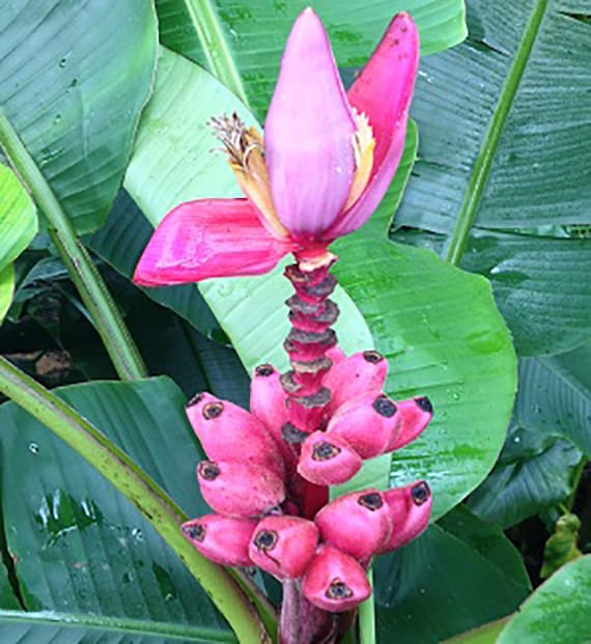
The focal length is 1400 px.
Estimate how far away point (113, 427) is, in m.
1.02
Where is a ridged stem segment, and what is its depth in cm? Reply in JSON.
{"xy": [308, 368], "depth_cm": 69.5}
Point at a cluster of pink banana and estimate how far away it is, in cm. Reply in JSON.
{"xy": [299, 460], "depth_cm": 76.9}
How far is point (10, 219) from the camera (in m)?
0.87
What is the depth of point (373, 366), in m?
0.77
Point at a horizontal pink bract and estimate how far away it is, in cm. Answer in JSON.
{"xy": [208, 245], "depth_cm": 65.8}
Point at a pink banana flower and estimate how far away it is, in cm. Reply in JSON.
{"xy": [298, 164], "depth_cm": 62.3}
